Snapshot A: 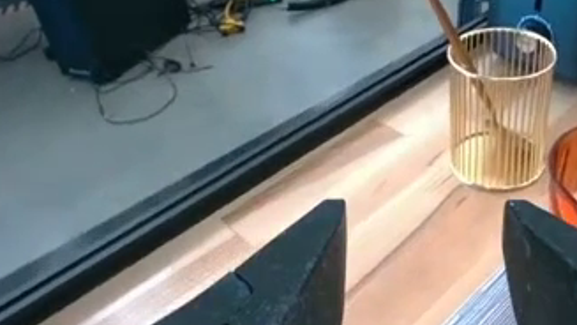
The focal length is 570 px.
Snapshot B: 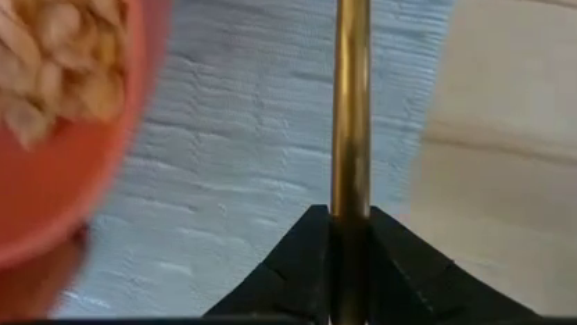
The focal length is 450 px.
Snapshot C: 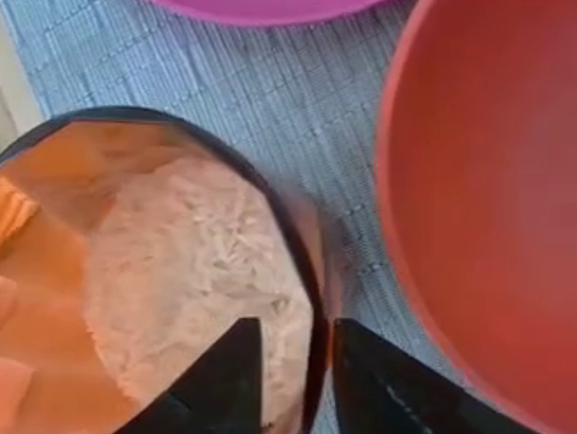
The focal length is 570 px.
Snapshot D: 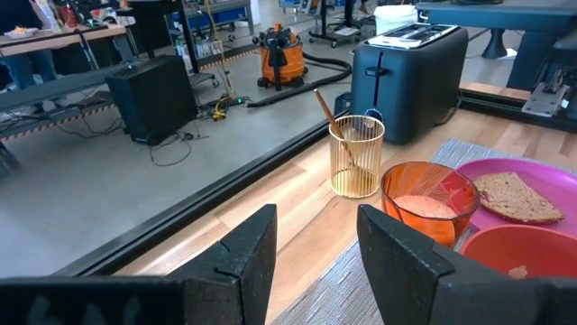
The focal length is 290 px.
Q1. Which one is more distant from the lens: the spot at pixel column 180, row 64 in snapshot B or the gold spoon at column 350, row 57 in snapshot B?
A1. spot at pixel column 180, row 64 in snapshot B

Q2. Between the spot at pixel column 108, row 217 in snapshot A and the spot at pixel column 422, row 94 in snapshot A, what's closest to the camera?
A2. spot at pixel column 422, row 94 in snapshot A

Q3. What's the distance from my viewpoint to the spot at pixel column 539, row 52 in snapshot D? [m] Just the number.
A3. 0.9

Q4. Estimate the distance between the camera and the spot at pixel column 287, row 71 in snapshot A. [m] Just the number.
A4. 2.5

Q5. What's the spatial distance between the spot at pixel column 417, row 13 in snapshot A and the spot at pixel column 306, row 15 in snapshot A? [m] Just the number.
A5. 0.6

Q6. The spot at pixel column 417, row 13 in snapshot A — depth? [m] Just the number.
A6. 2.8

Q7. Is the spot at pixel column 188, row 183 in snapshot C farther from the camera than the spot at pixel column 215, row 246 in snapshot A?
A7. no

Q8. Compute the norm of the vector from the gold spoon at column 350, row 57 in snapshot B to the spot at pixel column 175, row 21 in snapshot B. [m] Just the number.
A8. 0.1

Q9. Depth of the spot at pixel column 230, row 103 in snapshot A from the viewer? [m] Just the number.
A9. 2.4

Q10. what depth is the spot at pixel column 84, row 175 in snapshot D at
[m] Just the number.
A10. 2.2

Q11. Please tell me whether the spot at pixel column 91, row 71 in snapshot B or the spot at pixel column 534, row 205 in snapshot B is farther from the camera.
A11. spot at pixel column 534, row 205 in snapshot B

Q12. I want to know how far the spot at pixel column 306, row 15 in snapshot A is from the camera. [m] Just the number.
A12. 2.9

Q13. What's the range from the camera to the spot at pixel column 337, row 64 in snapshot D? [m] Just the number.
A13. 3.9

